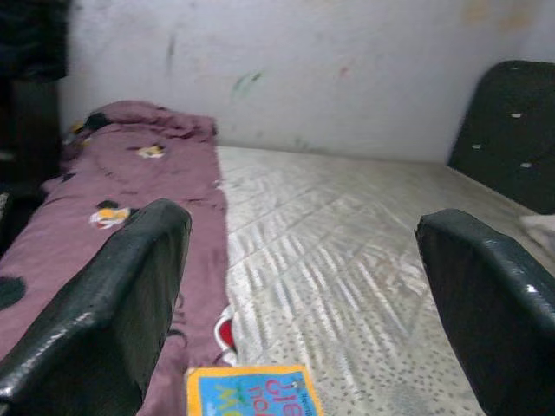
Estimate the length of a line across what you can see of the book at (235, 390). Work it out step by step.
True size ≈ 18.2 cm
Edges: (186, 390), (315, 390)
Size in pixels = 315 - 186 = 129 px
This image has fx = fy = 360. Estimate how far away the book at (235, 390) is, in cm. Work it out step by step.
Distance = focal length × true size / size in pixels = 360 × 18.2 / 129 = 50.8 cm
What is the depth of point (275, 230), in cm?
91.9
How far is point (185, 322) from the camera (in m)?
0.55
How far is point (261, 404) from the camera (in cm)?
46.8
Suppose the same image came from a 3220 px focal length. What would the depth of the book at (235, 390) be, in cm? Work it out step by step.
Distance = focal length × true size / size in pixels = 3220 × 18.2 / 129 = 454.3 cm
